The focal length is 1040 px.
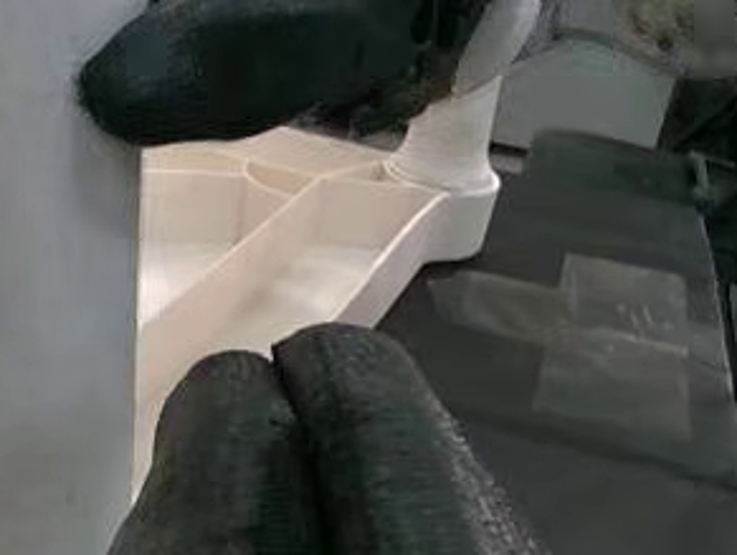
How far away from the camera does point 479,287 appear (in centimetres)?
46.7

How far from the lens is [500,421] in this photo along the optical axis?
0.375 m

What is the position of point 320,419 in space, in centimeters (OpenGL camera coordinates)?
(-0.4, -1.1, -7.7)

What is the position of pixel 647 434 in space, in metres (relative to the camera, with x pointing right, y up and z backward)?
(0.096, -0.056, -0.382)

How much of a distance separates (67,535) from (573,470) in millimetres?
217

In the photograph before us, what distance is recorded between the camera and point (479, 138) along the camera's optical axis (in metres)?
0.472

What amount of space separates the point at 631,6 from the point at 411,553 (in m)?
0.222

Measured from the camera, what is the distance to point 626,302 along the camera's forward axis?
1.551 ft

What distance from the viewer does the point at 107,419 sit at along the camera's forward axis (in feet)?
0.562

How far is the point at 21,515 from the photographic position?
0.172 metres

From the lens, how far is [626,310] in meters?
0.468

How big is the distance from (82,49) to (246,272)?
24.6cm

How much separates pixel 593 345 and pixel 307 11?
0.305 meters

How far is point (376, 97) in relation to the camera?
0.605 ft

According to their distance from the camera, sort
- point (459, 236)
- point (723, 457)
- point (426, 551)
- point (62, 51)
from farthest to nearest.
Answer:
point (459, 236)
point (723, 457)
point (62, 51)
point (426, 551)

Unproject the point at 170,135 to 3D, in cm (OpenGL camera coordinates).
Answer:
(-2.8, 2.0, -14.4)

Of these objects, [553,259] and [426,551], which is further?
[553,259]

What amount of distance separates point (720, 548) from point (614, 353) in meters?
0.114

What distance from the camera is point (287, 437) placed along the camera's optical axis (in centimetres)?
7.6

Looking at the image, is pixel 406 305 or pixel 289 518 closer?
pixel 289 518

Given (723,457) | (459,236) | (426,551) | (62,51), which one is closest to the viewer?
(426,551)

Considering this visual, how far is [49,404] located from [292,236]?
263 mm

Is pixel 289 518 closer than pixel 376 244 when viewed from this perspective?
Yes
